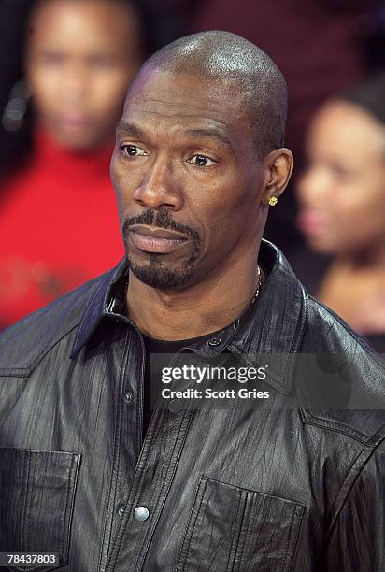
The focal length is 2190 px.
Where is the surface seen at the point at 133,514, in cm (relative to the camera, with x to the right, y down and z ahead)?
(-10, 38, 367)

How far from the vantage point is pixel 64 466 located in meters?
3.81

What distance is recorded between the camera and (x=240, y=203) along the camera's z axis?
12.4ft

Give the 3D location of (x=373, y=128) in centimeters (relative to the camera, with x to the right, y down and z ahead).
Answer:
(51, -45, 621)

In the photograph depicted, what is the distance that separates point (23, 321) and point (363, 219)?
2242 mm

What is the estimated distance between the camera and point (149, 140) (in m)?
3.68

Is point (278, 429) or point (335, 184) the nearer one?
point (278, 429)

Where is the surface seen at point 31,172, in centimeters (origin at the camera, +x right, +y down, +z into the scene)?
(-48, -34, 647)

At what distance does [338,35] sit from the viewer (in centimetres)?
611

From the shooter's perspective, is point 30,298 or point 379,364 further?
point 30,298

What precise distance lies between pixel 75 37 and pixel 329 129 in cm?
76

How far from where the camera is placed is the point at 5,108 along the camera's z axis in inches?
250

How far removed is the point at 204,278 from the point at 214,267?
26 mm

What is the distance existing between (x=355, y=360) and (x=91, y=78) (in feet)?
8.34

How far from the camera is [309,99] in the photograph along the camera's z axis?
6191mm

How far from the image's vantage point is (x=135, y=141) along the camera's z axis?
147 inches

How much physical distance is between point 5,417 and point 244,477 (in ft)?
1.74

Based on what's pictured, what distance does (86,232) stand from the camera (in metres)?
6.33

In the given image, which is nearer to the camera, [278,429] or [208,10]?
[278,429]

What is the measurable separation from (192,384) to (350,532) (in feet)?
1.31

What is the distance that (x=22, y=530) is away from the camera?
3834 millimetres
